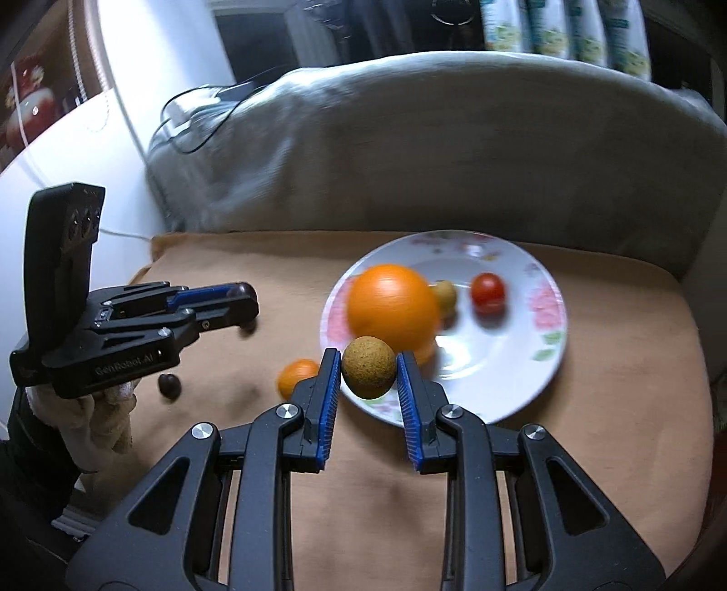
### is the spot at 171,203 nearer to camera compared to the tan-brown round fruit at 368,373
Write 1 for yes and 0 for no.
0

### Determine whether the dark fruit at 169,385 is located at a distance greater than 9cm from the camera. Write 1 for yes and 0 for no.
1

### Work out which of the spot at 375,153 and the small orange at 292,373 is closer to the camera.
small orange at 292,373

